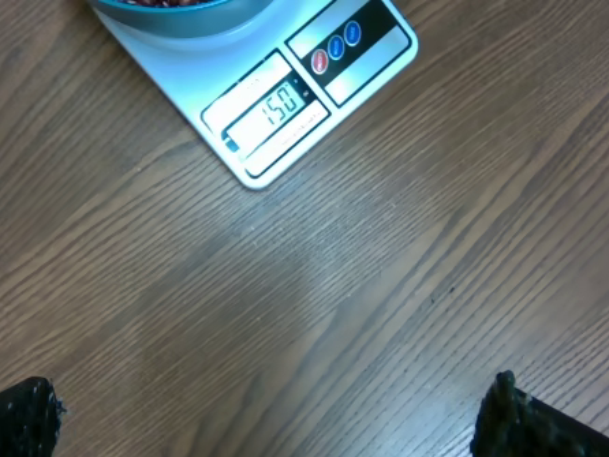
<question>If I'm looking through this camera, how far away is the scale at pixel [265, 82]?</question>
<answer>287mm</answer>
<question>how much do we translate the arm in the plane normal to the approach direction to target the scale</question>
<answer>6mm left, then 42mm up</answer>
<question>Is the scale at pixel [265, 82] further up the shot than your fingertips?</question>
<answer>yes</answer>
